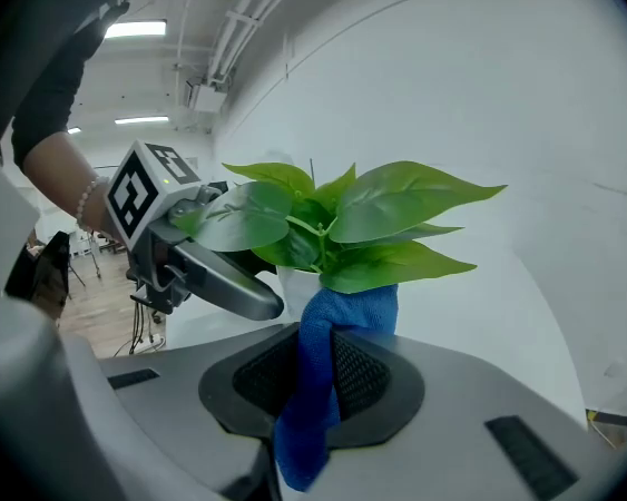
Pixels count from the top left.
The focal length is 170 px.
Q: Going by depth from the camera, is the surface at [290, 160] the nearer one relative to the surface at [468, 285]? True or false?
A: false
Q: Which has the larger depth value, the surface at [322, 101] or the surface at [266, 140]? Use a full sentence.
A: Comparing how far the surface at [322, 101] and the surface at [266, 140] are from the camera, the farther is the surface at [266, 140].
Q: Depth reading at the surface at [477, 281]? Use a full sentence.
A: The camera's distance to the surface at [477, 281] comes out to 19.7 in.
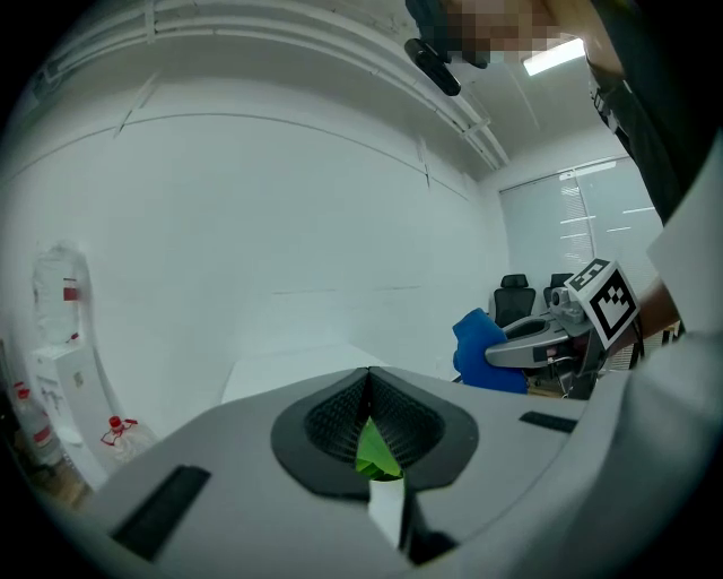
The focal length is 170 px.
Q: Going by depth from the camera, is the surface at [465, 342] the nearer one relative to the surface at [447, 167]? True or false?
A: true
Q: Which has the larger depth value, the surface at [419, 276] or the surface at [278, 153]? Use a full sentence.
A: Comparing how far the surface at [419, 276] and the surface at [278, 153] are from the camera, the farther is the surface at [419, 276].
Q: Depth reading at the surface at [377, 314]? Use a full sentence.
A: The camera's distance to the surface at [377, 314] comes out to 40.9 in.
